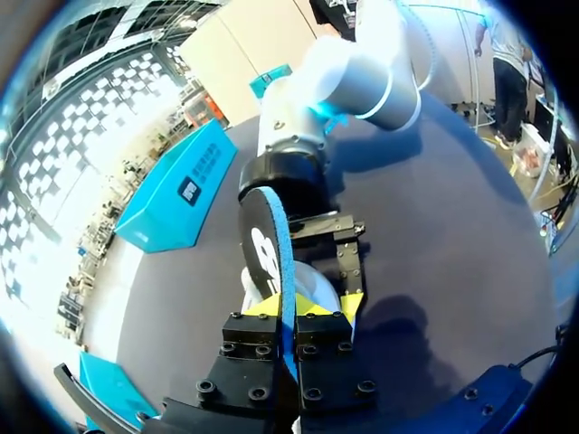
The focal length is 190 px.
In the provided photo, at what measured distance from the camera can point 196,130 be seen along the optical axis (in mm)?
529

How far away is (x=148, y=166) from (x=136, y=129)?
1.415 m

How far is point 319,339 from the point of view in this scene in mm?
73

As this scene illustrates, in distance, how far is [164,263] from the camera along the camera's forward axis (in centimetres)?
41.1

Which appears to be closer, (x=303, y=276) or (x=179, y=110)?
(x=303, y=276)

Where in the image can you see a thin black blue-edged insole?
[270, 239]

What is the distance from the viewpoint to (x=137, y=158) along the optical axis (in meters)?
4.433

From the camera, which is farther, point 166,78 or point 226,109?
point 166,78

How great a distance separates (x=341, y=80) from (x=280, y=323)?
231 mm

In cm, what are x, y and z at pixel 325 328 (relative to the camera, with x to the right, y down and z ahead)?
(1.6, 4.8, 7.4)

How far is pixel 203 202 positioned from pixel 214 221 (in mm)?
66

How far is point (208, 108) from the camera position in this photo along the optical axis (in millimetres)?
3292

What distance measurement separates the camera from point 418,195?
22.1 centimetres

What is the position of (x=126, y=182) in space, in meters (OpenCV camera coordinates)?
(-4.862, -1.183, 4.132)

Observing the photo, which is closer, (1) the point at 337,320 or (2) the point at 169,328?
(1) the point at 337,320

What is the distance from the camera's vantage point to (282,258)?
9.4cm

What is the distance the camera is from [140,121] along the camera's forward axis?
4243mm

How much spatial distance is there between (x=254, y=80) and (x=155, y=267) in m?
1.388
